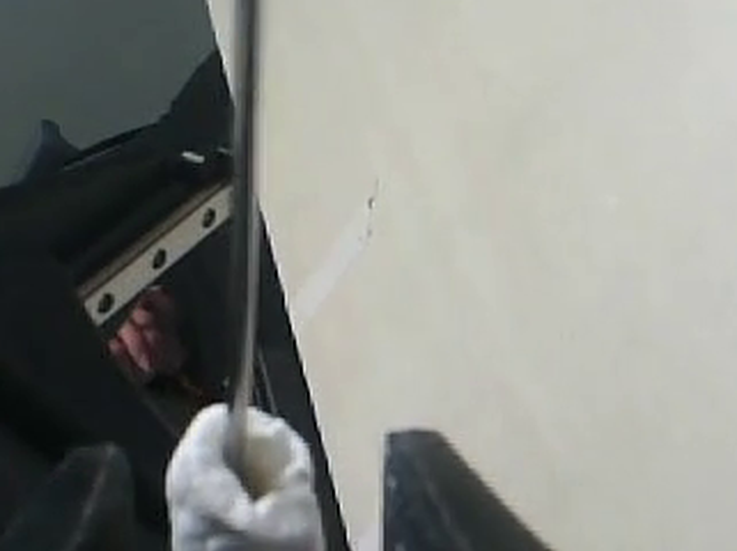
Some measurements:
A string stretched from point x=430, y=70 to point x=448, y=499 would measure 36.4 centimetres.
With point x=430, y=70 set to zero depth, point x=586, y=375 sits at -11.4 centimetres.
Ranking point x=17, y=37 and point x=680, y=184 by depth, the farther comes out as point x=17, y=37.
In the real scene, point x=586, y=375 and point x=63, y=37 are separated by 122.7 centimetres, point to point.
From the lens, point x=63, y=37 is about 142.6 centimetres away.
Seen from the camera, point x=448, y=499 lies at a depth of 10.2 centimetres.
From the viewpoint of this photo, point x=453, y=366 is 39.1 centimetres away.
